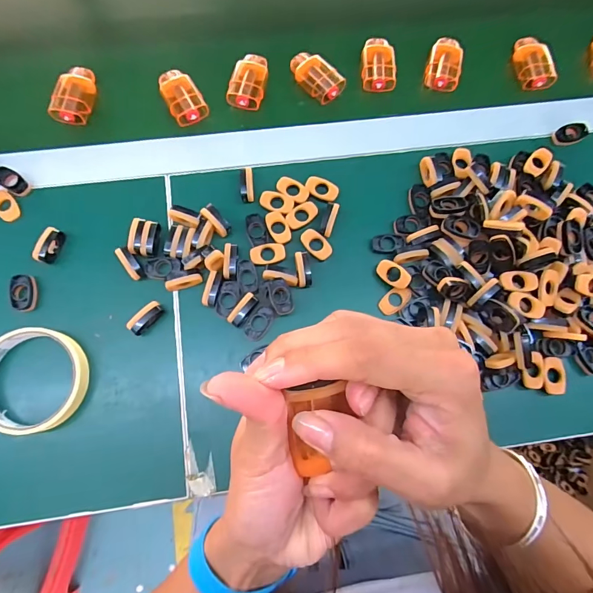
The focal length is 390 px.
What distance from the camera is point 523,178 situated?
15.06 inches

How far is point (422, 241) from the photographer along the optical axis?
371mm

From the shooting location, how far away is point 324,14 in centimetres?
76.3

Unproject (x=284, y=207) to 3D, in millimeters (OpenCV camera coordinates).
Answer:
(-12, -86, 378)

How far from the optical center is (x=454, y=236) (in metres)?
0.37

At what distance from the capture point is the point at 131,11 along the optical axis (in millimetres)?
842

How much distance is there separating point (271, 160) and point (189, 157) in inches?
3.32

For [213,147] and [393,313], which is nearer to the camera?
[393,313]

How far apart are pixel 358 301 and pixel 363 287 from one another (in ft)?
0.04

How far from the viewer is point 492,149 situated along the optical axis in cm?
41.2

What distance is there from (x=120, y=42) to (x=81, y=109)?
0.62 m

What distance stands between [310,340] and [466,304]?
0.24 meters

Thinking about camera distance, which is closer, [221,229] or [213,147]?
[221,229]

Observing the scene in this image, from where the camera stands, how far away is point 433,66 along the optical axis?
1.407 feet

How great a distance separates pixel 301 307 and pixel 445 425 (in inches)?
8.55

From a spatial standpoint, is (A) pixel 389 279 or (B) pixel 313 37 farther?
(B) pixel 313 37

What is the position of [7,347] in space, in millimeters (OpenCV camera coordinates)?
(-251, 44, 342)

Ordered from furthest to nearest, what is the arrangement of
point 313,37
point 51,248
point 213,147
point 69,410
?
1. point 313,37
2. point 213,147
3. point 51,248
4. point 69,410

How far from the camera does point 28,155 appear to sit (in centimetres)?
38.0

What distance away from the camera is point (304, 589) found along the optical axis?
0.35 metres

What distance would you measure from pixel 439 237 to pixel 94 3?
90.6cm

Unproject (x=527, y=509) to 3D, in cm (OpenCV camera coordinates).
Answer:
(13.3, 12.2, 22.6)

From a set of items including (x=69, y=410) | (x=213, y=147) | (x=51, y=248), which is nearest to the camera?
(x=69, y=410)
